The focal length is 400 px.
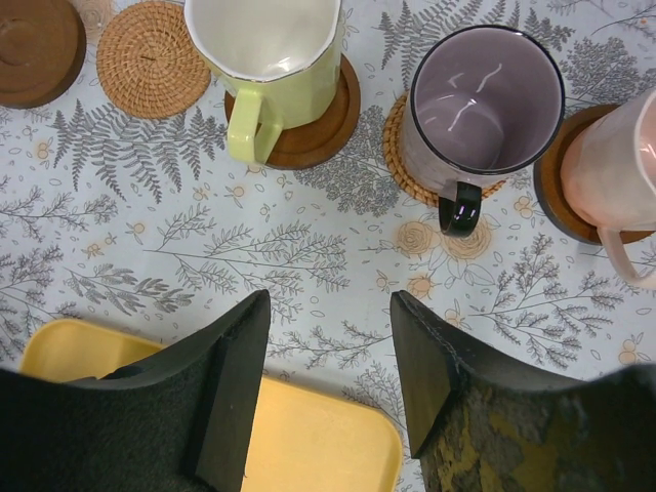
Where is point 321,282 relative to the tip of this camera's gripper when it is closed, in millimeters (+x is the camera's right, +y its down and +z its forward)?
(-8, 7, 172)

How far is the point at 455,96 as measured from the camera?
0.30 m

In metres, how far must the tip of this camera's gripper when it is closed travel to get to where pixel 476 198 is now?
0.13

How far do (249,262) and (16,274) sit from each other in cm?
19.7

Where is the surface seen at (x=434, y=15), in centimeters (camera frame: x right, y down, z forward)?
(8.4, -19.4, 32.8)

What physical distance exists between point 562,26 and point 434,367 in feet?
1.17

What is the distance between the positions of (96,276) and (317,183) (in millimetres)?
197

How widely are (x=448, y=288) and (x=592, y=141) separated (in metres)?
0.14

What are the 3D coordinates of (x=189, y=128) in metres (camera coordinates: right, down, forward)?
(-0.118, -0.101, 0.331)

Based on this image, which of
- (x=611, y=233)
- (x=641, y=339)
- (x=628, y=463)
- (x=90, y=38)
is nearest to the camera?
(x=628, y=463)

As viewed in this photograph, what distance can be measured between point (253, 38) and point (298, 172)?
101 mm

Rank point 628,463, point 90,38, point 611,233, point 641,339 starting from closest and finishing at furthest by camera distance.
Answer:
point 628,463 < point 611,233 < point 641,339 < point 90,38

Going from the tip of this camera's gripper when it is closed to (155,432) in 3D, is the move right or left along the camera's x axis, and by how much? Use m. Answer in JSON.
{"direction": "left", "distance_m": 0.025}

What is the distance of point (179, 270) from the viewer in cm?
32.6

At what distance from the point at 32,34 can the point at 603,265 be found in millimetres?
504

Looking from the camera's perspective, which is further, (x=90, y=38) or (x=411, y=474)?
(x=90, y=38)

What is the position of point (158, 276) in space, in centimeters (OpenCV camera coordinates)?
(-14.1, 2.1, 32.6)

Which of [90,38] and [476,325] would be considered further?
[90,38]

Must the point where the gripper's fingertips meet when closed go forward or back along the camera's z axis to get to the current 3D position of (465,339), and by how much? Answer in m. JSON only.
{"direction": "back", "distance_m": 0.052}

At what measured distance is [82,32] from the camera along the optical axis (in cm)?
33.4

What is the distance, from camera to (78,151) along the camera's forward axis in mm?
334

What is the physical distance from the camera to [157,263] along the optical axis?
0.33 m

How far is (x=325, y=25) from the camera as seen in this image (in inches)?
9.24

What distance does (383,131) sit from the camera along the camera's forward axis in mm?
323

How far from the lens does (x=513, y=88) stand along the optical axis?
267 mm

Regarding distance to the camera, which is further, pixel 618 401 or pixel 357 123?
pixel 357 123

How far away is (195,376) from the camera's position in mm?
74
